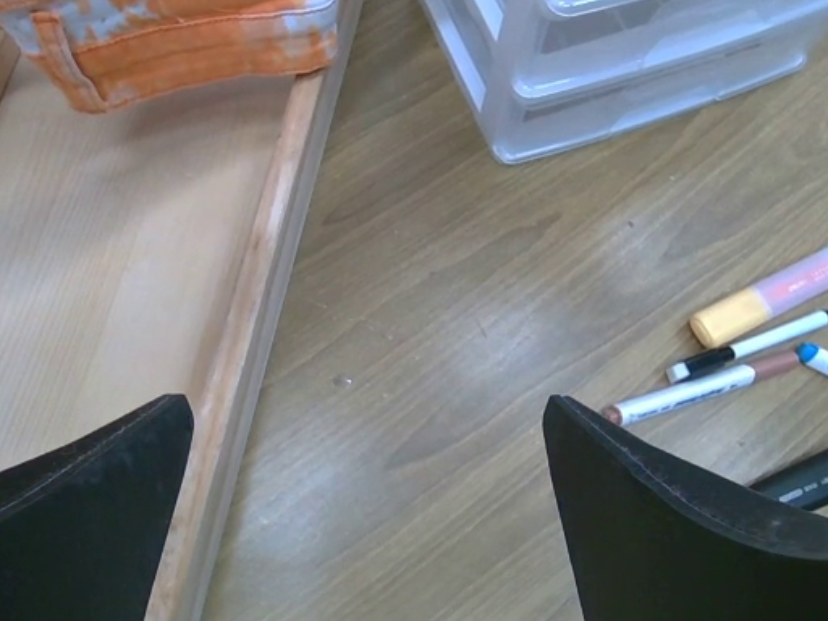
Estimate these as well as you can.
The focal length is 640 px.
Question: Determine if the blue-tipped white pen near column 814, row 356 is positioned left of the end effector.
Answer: no

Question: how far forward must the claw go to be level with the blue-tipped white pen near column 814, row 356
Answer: Roughly 149 mm.

